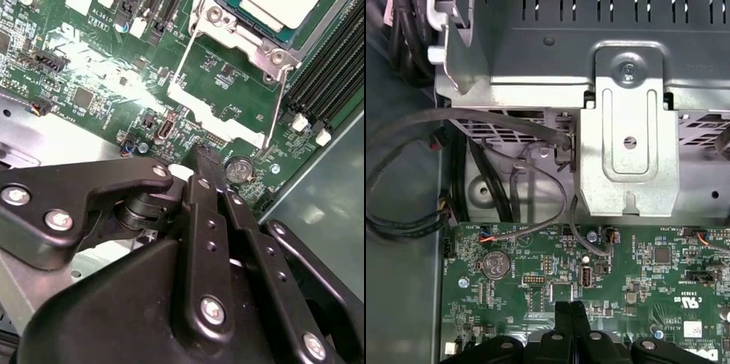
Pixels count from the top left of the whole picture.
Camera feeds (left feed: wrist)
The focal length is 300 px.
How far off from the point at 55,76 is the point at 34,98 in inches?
0.86

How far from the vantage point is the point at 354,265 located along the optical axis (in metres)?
0.155

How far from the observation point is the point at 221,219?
0.104 meters

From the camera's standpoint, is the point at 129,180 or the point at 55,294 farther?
the point at 129,180

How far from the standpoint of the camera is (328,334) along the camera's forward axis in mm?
97

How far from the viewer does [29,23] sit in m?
0.178

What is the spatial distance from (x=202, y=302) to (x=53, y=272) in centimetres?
3.6

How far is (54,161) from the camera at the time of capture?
0.244 metres

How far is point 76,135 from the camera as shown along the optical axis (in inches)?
9.14

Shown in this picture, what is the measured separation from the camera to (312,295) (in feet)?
0.349

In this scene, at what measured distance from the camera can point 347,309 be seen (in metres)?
0.094

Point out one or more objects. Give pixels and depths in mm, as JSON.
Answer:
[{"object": "cpu cover", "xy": [232, 38], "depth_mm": 173}, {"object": "coin battery", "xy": [239, 168], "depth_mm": 223}]

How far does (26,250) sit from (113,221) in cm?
4.8

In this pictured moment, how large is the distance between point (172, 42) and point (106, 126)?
0.240 ft

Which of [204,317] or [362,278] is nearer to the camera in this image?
[204,317]

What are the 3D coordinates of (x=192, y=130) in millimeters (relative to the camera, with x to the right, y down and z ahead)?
(7, -37, 214)

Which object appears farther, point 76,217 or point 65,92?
point 65,92

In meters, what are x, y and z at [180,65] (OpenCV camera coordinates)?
(-0.001, -0.073, 0.188)
